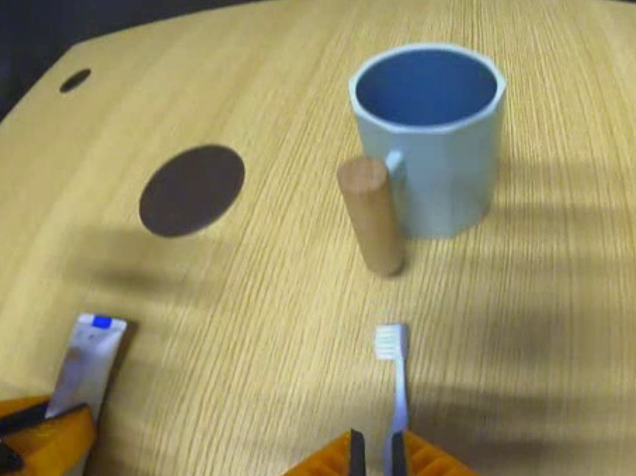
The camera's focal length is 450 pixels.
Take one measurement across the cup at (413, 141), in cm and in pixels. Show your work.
True size ≈ 6.8 cm
Edge pixels: (361, 141), (499, 141)
Size in pixels = 499 − 361 = 138 px
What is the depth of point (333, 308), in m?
0.256
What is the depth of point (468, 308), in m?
0.244
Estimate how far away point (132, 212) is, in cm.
32.5
